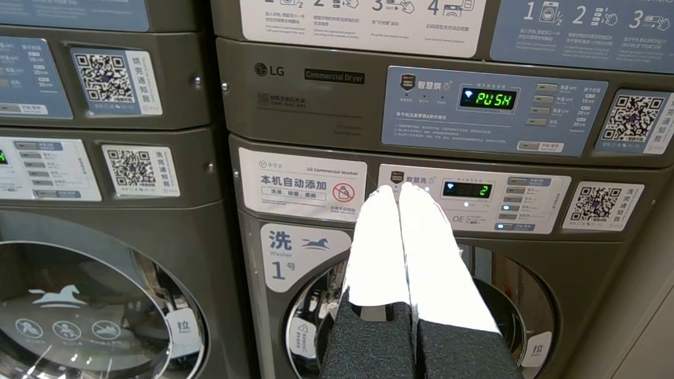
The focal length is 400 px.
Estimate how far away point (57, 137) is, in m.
0.557
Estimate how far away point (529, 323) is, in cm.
75.2
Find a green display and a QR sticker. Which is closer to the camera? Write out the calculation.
Green display: at (480, 98), depth ≈ 50.2 cm
QR sticker: at (603, 202), depth ≈ 59.9 cm
Compare the depths: 50.2 < 59.9
Closer: green display
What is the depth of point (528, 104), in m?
0.505
